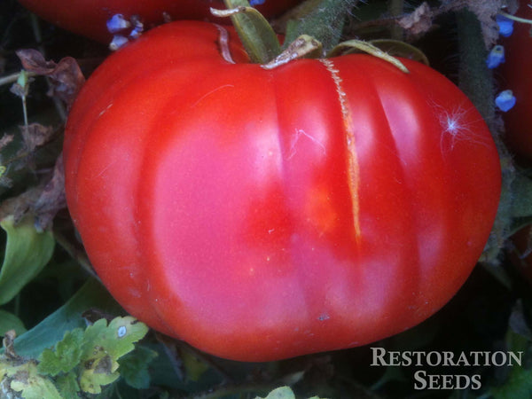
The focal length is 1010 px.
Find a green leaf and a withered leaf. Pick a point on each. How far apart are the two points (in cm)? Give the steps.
Green leaf: pixel (66, 319), depth: about 28.9 cm
Withered leaf: pixel (50, 198), depth: about 28.1 cm
Offset in the image plane: about 3.5 cm
Depth offset = 28.9 - 28.1 = 0.8 cm
Total distance = sqrt(offset in the image plane^2 + depth offset^2) = sqrt(3.5^2 + 0.8^2) = 3.6 cm
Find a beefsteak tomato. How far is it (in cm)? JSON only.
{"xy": [277, 191], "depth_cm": 22.9}
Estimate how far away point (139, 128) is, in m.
0.241
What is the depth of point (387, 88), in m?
0.239
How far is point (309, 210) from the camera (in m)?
0.229
